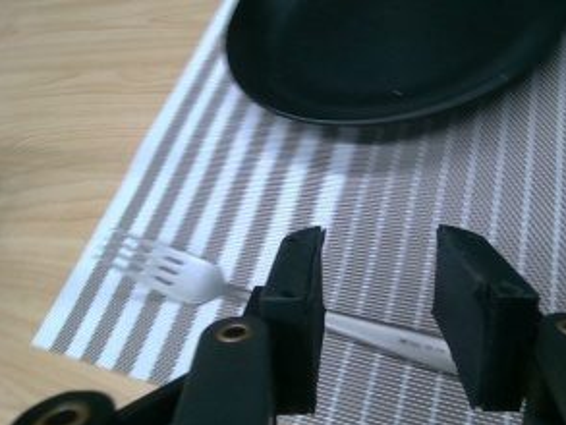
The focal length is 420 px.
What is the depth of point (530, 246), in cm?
17.9
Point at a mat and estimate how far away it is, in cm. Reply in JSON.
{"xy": [565, 194], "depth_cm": 18.6}
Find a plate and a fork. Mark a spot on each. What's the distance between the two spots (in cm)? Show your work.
Plate: at (391, 49), depth ≈ 24.9 cm
Fork: at (178, 277), depth ≈ 22.0 cm
Offset across the image ≈ 17.6 cm
Depth offset = 24.9 − 22.0 = 2.9 cm
Straight-line distance = √(offset across the image² + depth offset²) = √(17.6² + 2.9²) = 17.8 cm
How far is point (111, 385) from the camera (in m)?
0.201
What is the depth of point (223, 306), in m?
0.205
